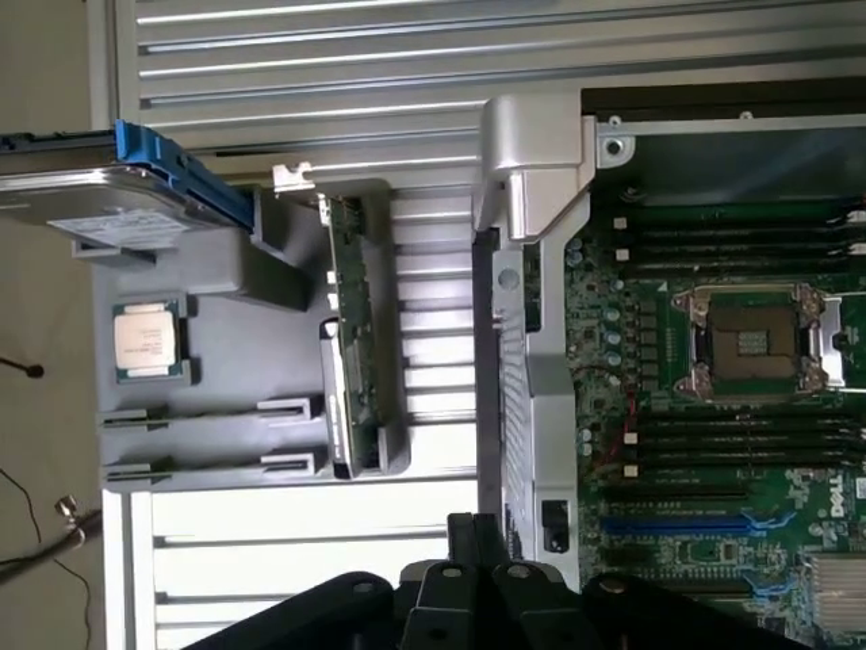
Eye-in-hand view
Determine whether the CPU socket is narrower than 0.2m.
yes
